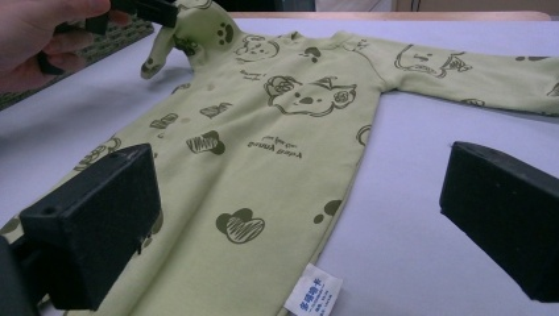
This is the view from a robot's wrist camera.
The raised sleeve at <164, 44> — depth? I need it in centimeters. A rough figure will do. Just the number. 34
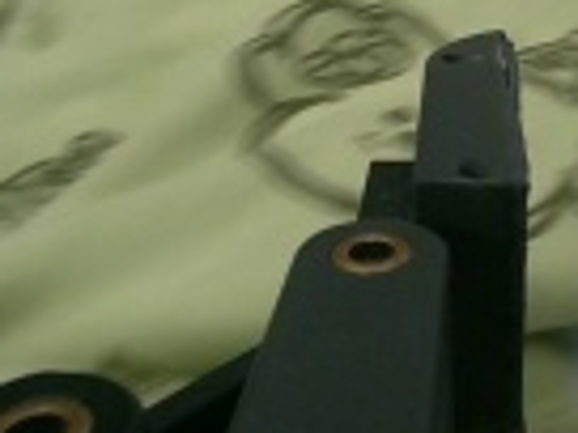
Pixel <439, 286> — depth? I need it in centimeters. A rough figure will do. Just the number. 7
